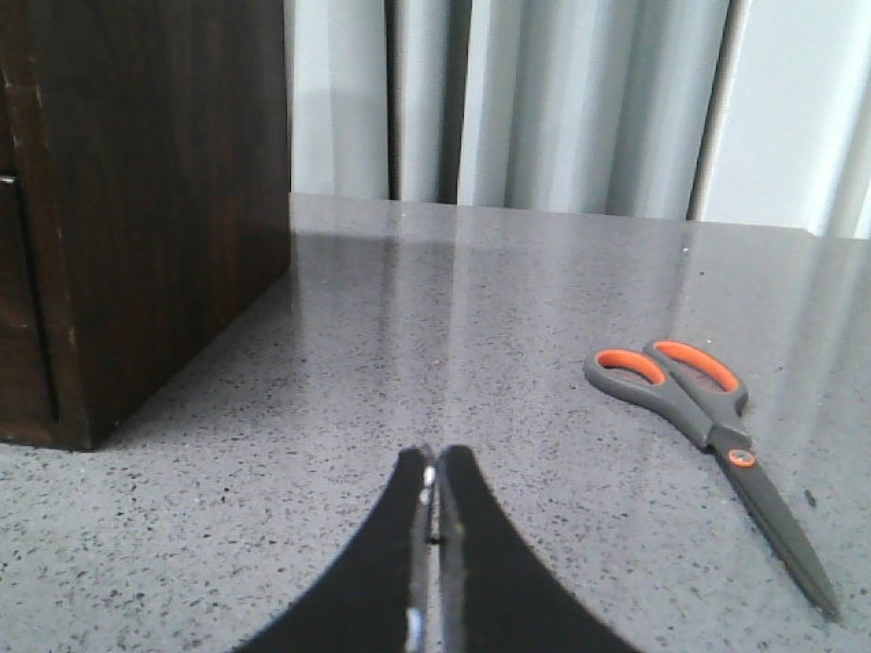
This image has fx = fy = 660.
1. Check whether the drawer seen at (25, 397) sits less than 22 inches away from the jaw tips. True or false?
True.
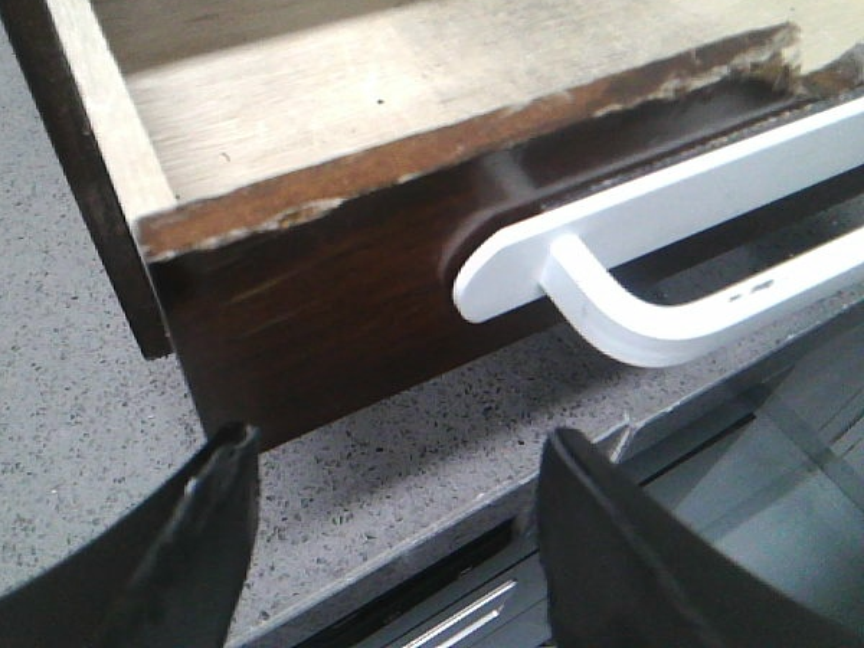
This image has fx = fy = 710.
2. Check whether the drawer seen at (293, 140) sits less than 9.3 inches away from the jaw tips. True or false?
True.
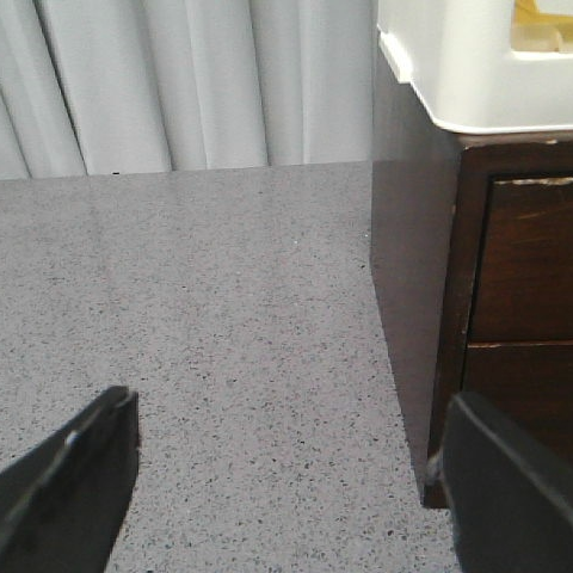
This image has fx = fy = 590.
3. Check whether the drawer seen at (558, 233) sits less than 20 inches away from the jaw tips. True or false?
True.
